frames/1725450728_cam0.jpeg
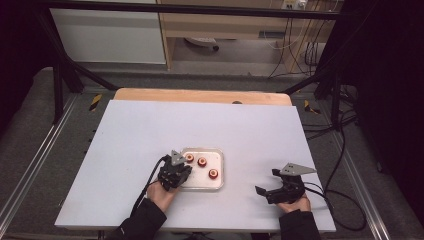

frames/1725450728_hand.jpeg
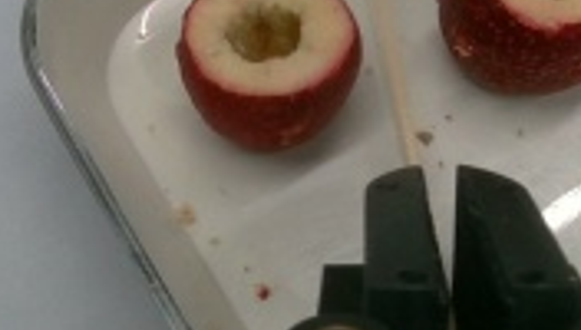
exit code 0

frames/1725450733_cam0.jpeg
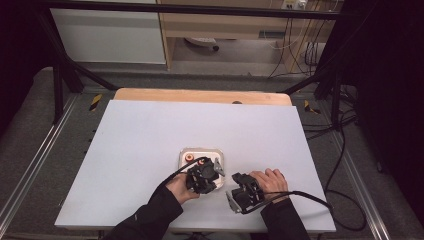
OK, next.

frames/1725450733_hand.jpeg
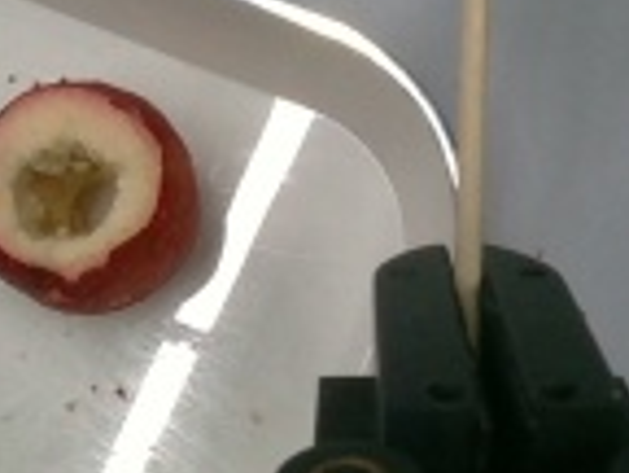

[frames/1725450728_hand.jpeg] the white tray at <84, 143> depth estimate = 108 mm.
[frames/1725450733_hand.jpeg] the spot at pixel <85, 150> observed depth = 124 mm.
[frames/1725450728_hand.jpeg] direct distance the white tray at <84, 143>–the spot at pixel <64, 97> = 11 mm.
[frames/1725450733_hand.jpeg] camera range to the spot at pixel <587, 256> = 139 mm.
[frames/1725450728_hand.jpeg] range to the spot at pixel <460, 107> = 126 mm.
